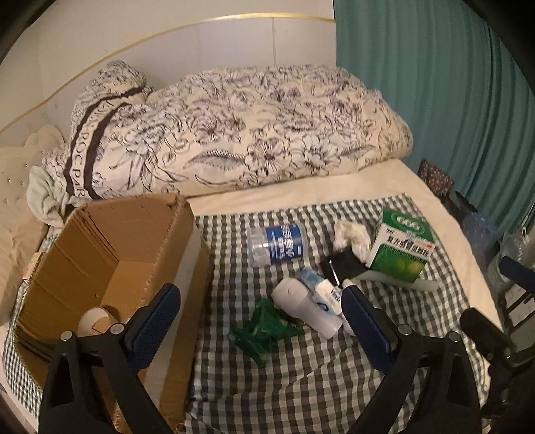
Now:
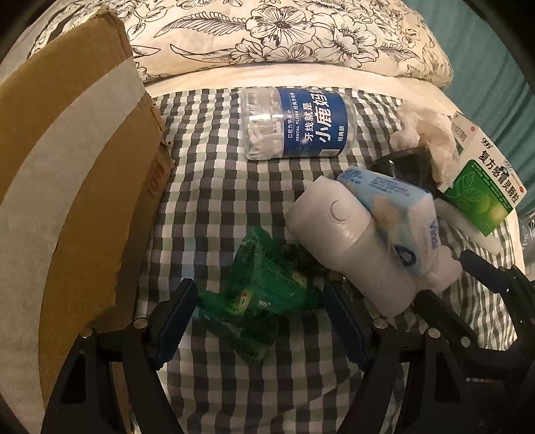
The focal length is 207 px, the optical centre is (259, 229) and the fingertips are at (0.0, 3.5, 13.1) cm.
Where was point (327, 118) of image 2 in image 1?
[290, 244]
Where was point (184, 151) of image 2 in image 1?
[217, 261]
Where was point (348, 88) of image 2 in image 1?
[314, 205]
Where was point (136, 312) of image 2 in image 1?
[197, 346]
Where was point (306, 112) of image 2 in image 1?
[279, 243]
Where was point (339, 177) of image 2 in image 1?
[299, 273]
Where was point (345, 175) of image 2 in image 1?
[301, 272]
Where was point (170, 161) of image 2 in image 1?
[211, 268]
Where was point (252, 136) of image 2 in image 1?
[254, 257]
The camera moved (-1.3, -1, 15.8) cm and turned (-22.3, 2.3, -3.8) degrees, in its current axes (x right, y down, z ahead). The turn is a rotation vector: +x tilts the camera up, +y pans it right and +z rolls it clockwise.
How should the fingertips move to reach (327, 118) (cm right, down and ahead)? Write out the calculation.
Same point in image 1: (290, 244)
Lens distortion: too large to triangulate
Depth ≈ 12.9 cm
Right of the camera ≈ 4.9 cm
Down from the camera ≈ -8.1 cm
Offset = (right, down, depth) - fingertips = (4.9, -8.1, 12.9) - (0.0, 3.5, 13.1) = (4.9, -11.6, -0.2) cm
Would the fingertips close on that exact spot? no
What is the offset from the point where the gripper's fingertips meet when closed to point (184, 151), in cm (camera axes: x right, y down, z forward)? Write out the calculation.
Same point in image 1: (217, 261)
Lens distortion: too large to triangulate
Depth ≈ 17.8 cm
Right of the camera ≈ -7.2 cm
Down from the camera ≈ -7.4 cm
Offset = (right, down, depth) - fingertips = (-7.2, -7.4, 17.8) - (0.0, 3.5, 13.1) = (-7.2, -10.9, 4.7) cm
Would the fingertips close on that exact spot? no
